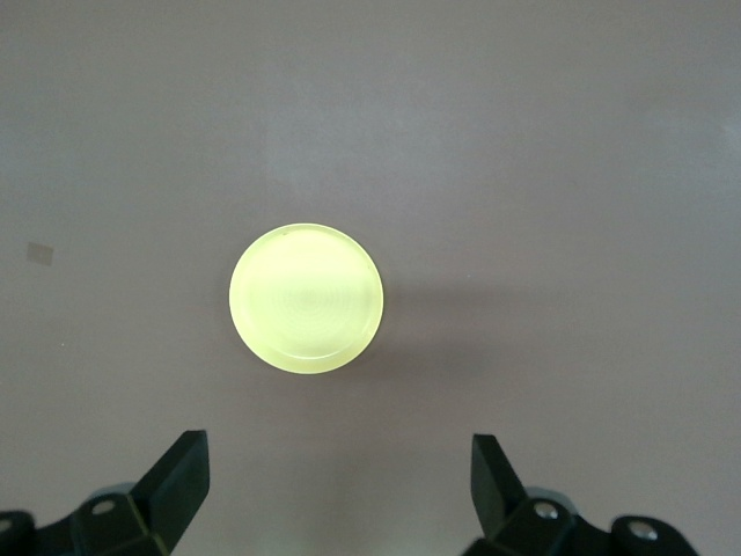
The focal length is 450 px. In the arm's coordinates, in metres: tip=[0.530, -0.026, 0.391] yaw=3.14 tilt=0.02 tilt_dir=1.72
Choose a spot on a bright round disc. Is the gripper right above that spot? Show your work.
Bright round disc: pixel (305, 290)
Where the gripper would land: (360, 284)
Gap right in the image ≈ -0.068 m
Gap up in the image ≈ -0.006 m
Image right, in the arm's axes = (cos(yaw), sin(yaw)) = (cos(3.14), sin(3.14)) = (-1.000, 0.002)
Image up, in the arm's axes = (-sin(yaw), cos(yaw)) = (-0.002, -1.000)
Move = gap right × image right + gap up × image up = -0.068 × (-1.000, 0.002) + (-0.006) × (-0.002, -1.000) = (0.068, 0.006) m
Goal = tip + move = (0.530, -0.026) + (0.068, 0.006) = (0.598, -0.020) m
Distance to move = √(0.068² + 0.006²) = 0.068 m
Lined up (within 0.02 m)? 0.068 ≥ 0.02, so no
